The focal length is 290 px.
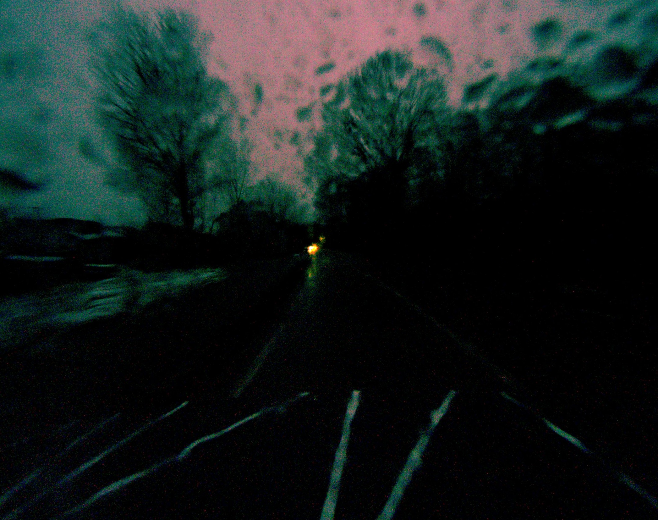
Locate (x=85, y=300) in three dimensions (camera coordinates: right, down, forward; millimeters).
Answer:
(-6853, 1092, 8529)

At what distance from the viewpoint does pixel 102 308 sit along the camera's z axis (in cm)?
808

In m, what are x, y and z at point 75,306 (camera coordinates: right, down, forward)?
(-6.53, 1.15, 7.84)

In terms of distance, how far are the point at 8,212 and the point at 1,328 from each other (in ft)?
154

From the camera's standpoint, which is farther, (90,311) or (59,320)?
(90,311)

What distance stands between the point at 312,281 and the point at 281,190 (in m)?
31.5

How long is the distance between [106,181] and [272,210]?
2711 cm

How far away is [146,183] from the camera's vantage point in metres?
19.7

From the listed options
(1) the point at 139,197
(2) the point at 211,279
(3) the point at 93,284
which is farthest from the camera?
(1) the point at 139,197

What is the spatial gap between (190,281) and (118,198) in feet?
25.6

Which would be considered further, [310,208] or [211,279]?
[310,208]

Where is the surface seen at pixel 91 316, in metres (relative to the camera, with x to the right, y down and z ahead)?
(-5.70, 1.30, 7.29)

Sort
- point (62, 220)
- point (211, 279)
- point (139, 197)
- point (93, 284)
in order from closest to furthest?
point (93, 284), point (211, 279), point (139, 197), point (62, 220)

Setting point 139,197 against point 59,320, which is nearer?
point 59,320

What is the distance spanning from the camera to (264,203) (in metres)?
45.8

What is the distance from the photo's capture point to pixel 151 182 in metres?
19.9

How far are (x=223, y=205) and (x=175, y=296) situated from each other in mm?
38909

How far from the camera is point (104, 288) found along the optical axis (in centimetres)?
1039

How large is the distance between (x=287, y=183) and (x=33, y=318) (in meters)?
39.0

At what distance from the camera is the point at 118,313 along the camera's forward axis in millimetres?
7346

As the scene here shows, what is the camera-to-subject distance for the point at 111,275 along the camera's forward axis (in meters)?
18.9

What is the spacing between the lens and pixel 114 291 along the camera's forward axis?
993 centimetres

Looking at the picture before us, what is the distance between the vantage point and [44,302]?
7.88 m
